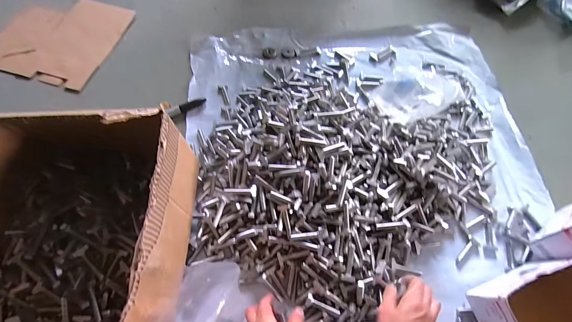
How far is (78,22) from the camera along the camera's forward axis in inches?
26.00

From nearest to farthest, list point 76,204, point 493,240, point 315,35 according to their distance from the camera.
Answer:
point 76,204 < point 493,240 < point 315,35

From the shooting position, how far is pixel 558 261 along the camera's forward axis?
1.406 feet

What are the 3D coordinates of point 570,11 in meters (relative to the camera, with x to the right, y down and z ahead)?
(0.714, -0.375, 0.709)

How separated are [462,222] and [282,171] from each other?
0.34 meters

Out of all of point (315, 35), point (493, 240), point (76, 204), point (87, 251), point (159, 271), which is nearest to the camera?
point (159, 271)

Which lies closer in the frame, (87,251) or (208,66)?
(87,251)

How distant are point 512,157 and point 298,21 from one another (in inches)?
22.39

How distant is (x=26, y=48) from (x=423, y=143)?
34.62 inches

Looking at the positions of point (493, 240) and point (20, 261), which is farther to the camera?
point (493, 240)

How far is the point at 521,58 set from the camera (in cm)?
77.0

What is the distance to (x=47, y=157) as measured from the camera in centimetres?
43.1

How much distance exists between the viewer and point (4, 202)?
398 mm

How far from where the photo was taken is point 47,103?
57.2 cm

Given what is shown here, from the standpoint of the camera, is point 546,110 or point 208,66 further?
point 546,110

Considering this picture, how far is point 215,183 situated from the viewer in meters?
0.50

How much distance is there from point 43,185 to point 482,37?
1.07m

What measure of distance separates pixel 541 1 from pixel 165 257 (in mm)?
1107

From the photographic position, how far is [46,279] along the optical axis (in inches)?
14.42

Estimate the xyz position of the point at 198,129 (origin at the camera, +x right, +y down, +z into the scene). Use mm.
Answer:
(-177, -64, 571)

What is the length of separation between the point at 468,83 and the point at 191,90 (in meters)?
0.62

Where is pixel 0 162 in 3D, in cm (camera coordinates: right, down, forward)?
(-40.1, 0.2, 39.8)

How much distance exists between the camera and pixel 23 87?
59.3 cm
